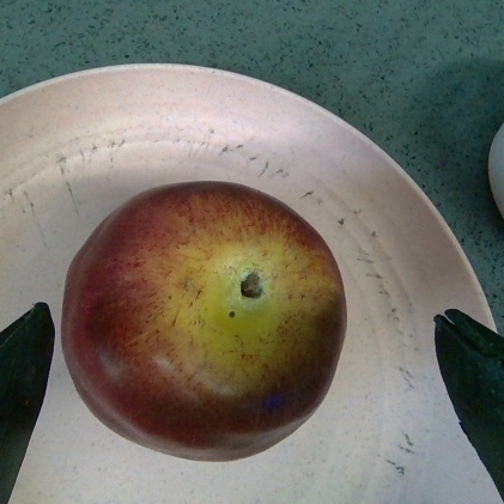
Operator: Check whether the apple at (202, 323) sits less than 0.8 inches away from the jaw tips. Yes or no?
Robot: yes
